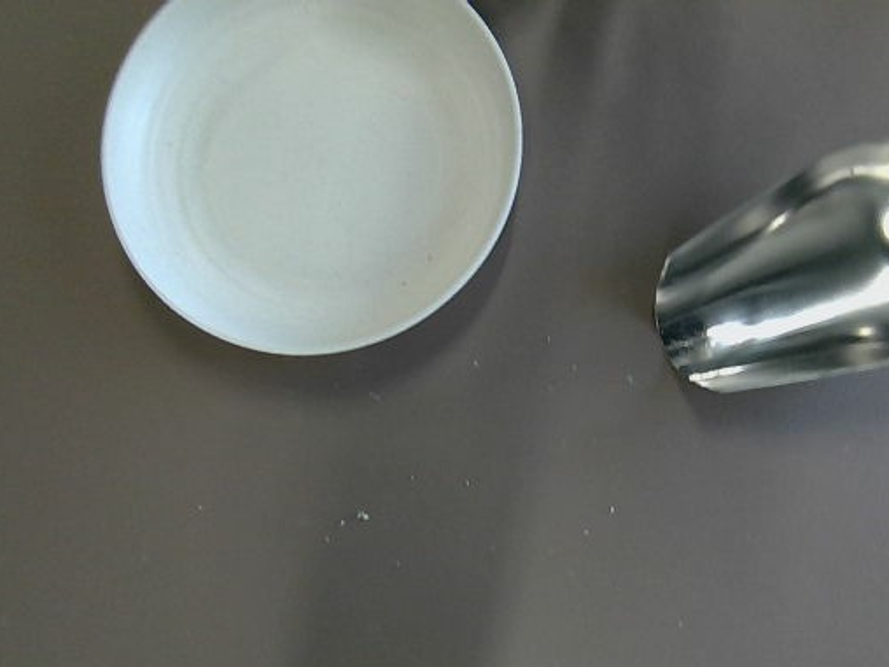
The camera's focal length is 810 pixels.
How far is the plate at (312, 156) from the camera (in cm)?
38.8
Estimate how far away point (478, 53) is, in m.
0.398
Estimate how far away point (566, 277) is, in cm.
39.8
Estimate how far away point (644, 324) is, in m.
0.394
